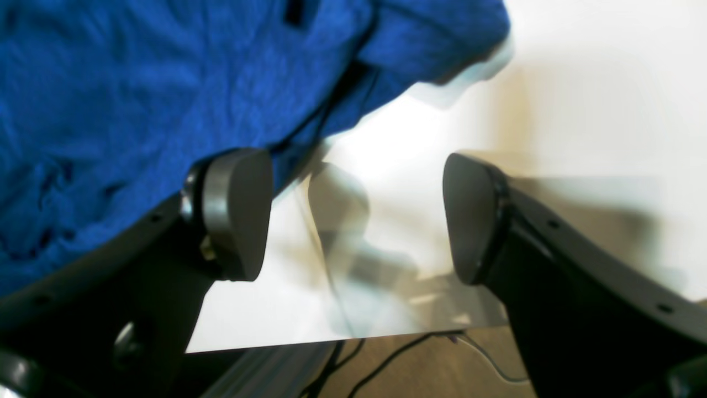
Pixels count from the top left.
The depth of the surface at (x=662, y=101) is 91 mm.
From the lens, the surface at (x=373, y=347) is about 1096 mm away.
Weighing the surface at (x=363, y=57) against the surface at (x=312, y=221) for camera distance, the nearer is the surface at (x=363, y=57).
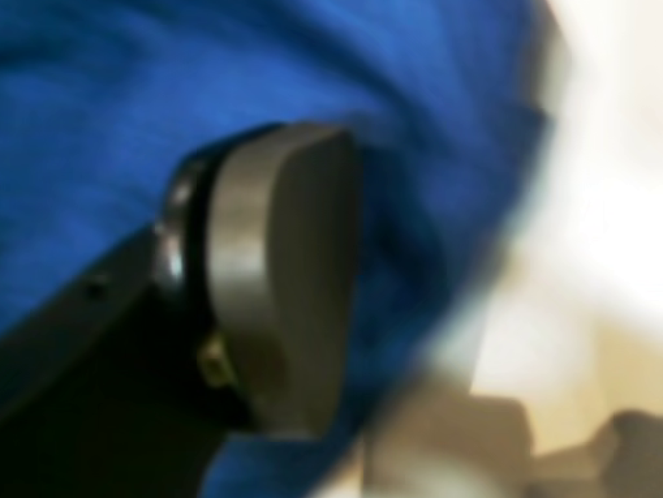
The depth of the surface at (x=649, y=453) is 130 mm.
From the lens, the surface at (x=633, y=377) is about 129 mm away.
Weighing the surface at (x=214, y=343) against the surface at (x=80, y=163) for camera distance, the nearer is the surface at (x=214, y=343).
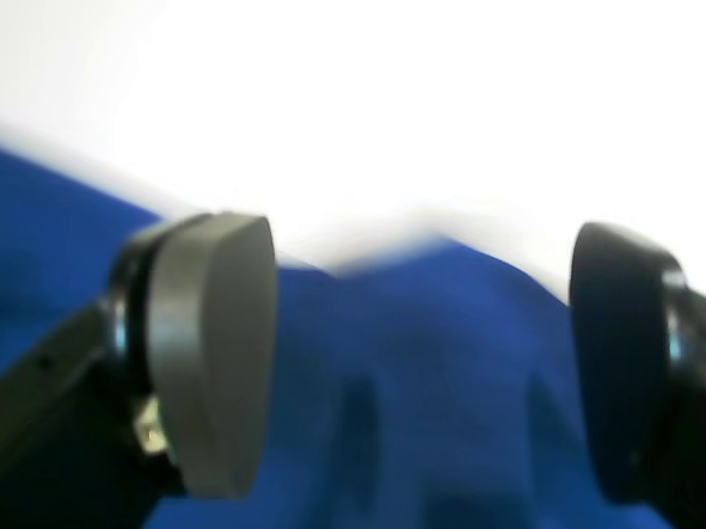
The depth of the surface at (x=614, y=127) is 251 mm.
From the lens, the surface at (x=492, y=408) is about 240 mm away.
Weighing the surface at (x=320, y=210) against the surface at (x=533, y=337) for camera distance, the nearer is the surface at (x=533, y=337).
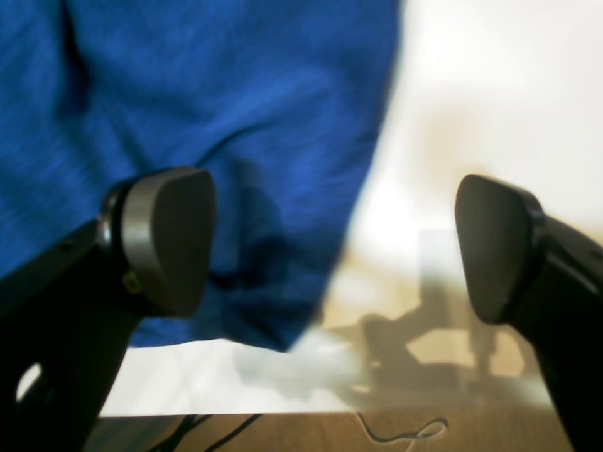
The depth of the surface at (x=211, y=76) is 145 mm.
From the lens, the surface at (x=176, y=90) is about 151 mm away.
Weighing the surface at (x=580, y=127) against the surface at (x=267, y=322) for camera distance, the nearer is the surface at (x=580, y=127).
